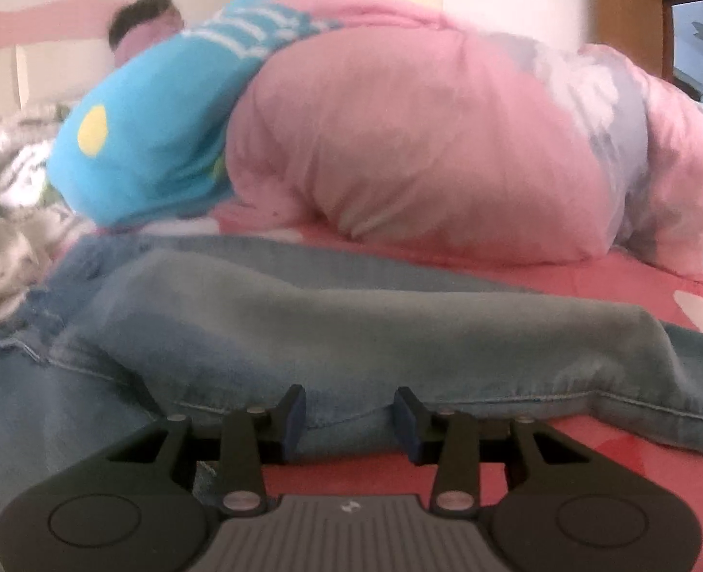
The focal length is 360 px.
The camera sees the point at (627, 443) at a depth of 0.146 m.
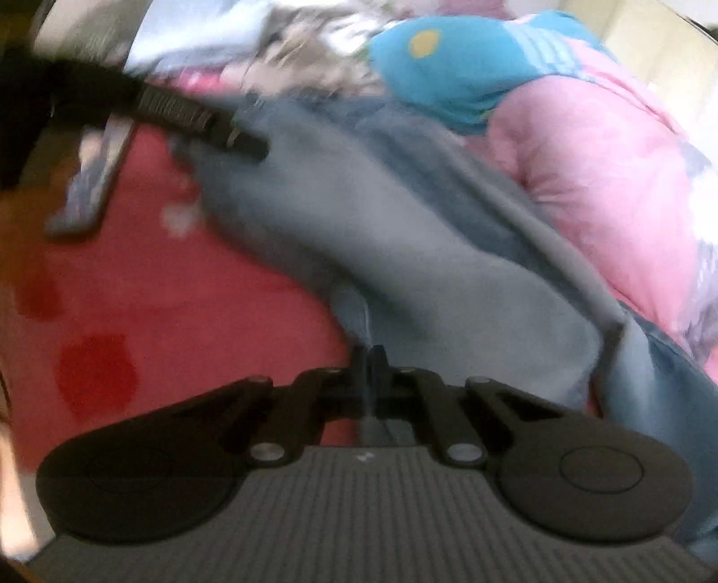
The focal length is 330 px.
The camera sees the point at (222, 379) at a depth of 0.146 m.
